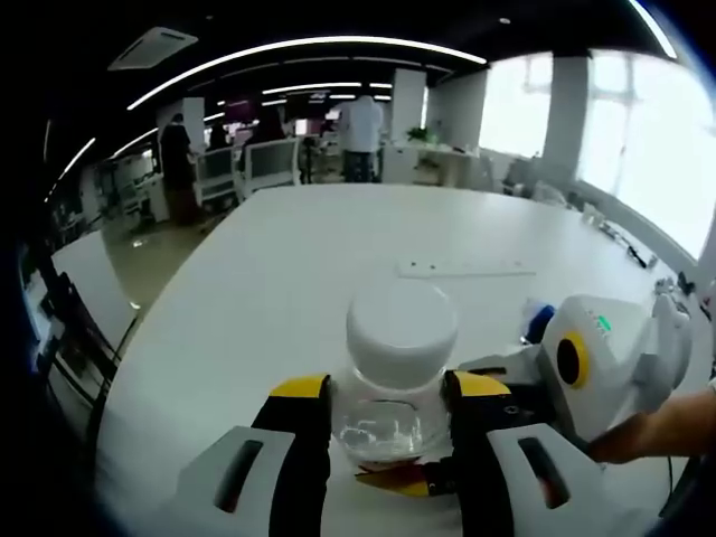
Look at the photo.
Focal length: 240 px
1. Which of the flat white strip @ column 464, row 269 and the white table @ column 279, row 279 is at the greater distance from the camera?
the flat white strip
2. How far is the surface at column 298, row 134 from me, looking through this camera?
263.3cm
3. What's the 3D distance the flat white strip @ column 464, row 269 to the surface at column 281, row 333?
32.0cm
